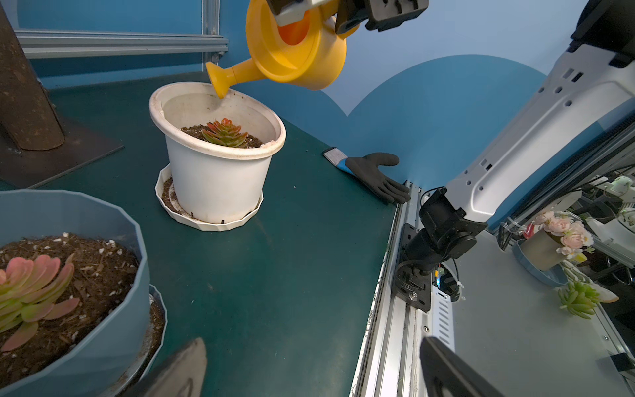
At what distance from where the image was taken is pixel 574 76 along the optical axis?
231mm

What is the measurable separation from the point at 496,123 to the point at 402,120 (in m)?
0.21

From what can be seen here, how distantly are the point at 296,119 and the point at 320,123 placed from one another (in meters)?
0.08

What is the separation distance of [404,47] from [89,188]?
0.65 meters

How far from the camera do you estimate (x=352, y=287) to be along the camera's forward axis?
36.2 centimetres

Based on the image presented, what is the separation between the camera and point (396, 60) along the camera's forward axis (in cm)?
53.1

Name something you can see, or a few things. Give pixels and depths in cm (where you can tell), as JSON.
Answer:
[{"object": "yellow watering can", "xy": [299, 50], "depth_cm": 24.4}, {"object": "white pot", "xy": [220, 182], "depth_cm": 28.3}, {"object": "pink-green succulent", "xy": [31, 292]}, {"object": "red-green succulent", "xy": [225, 133], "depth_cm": 30.3}, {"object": "black glove", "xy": [375, 171], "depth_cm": 56.6}, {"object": "blue-grey pot", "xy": [112, 275], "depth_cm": 17.9}]

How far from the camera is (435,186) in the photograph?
667mm

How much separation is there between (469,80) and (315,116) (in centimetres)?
38.7

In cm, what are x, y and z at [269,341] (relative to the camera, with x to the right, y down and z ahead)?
(-5.3, 14.2, 26.9)

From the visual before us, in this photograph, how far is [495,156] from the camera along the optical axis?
29.3cm

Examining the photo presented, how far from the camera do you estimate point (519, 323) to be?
44.4 centimetres

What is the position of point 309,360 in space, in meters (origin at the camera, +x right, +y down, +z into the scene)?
(-0.005, 0.164, 0.271)

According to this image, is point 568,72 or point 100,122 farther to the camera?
point 100,122

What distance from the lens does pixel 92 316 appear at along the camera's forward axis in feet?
0.53

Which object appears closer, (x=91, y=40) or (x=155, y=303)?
(x=155, y=303)

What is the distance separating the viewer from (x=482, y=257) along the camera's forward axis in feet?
1.82

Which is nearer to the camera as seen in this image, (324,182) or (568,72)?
(568,72)
